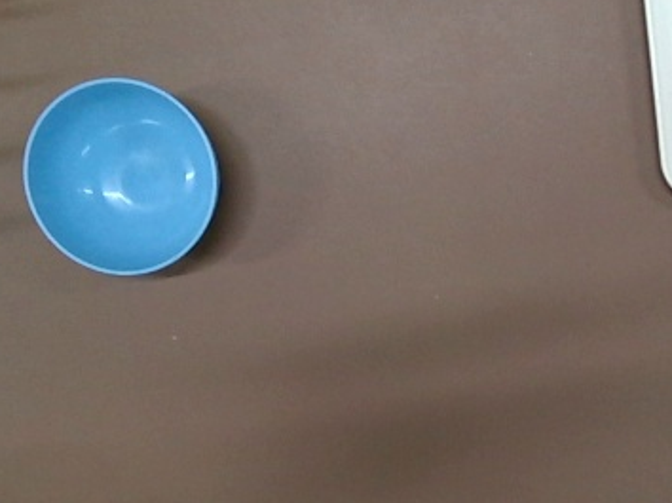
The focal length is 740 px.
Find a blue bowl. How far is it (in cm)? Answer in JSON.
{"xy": [118, 160], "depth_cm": 55.0}
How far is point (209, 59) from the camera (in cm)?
54.1
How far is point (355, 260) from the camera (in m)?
0.56
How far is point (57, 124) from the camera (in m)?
0.52
